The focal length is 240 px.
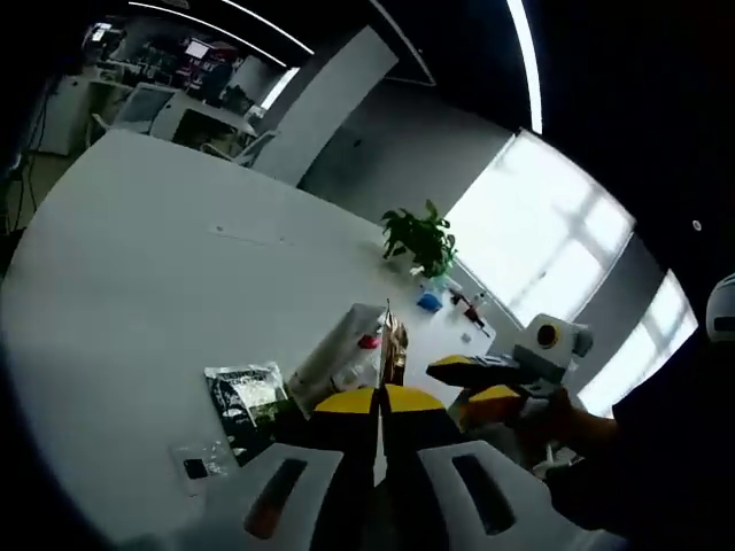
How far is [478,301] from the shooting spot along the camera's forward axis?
1.57 meters

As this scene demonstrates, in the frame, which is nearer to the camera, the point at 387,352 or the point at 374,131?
the point at 387,352

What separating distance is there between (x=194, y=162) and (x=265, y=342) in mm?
741

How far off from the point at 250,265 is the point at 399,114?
3.55 meters

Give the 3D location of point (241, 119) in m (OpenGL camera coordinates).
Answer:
(-1.550, 1.849, -2.149)

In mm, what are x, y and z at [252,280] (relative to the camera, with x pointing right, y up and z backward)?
(-239, -10, -443)

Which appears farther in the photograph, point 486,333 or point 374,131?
point 374,131

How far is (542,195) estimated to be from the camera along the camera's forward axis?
2057 mm

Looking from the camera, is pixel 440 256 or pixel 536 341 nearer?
pixel 536 341

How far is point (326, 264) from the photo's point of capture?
28.48 inches

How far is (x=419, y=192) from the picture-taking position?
110.63 inches

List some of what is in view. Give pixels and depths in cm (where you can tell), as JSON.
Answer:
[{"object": "black-and-white sachet", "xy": [242, 395], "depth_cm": 25.2}, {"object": "potted plant", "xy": [419, 235], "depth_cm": 107.8}, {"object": "table", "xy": [138, 253]}, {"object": "small clear packet", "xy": [195, 465]}, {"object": "tube", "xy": [335, 351], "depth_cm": 28.0}]

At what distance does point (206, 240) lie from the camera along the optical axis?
0.42 metres

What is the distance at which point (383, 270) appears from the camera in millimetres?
1033

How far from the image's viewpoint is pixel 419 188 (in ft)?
9.23

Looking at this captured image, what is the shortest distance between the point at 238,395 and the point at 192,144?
355.8cm

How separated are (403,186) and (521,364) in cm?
295.8

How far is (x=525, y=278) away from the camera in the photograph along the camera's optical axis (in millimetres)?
2143
